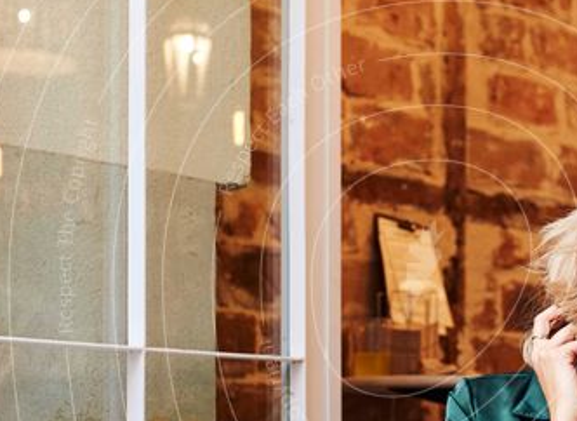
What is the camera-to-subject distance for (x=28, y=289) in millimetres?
1468

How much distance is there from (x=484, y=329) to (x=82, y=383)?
1.14 metres

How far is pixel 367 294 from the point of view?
88.8 inches

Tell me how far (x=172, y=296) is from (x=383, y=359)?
0.64 metres

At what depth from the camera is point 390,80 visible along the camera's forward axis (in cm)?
237

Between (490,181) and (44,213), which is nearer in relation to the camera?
(44,213)

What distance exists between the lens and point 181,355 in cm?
160

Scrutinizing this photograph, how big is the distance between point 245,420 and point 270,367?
0.07m

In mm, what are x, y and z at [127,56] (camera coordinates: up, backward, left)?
(167, -1595, 174)

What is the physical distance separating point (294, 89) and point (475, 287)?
821 mm

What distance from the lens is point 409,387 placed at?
2.12m

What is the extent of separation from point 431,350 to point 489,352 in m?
0.22

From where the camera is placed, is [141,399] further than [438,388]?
No

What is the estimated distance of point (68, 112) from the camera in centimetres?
154

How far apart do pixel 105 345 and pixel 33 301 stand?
10cm

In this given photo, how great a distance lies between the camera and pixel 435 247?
2.39 m

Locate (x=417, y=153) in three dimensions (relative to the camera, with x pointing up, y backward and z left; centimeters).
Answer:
(10, -240, -22)

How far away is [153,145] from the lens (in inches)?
63.3

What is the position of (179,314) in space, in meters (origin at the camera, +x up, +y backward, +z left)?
(-0.12, -1.61, 0.12)

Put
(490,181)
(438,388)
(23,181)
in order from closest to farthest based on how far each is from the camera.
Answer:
(23,181) → (438,388) → (490,181)

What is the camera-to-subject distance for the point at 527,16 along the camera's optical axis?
2666mm

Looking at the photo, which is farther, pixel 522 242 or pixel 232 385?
pixel 522 242

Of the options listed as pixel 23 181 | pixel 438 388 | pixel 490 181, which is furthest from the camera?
pixel 490 181
